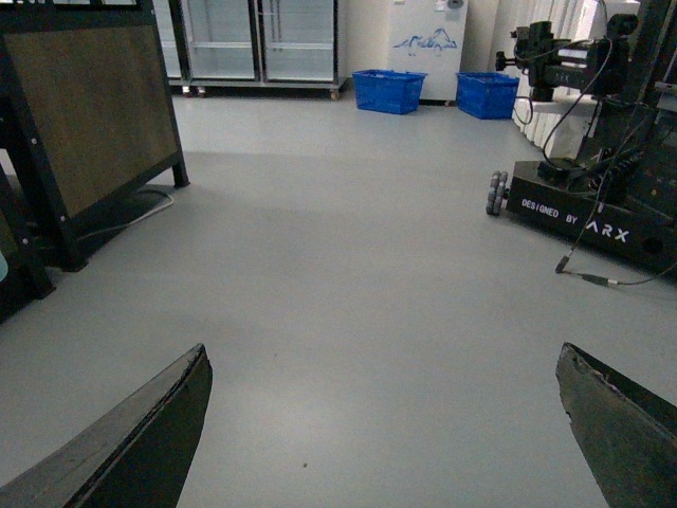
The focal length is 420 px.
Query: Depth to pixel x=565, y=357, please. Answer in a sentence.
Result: The depth is 3.8 in.
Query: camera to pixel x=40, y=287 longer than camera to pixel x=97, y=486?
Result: Yes.
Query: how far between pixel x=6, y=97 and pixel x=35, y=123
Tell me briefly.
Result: Looks like 3.0 in.
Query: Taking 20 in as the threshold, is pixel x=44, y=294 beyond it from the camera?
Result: Yes.
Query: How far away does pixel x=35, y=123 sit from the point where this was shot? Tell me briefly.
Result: Roughly 39.2 in.
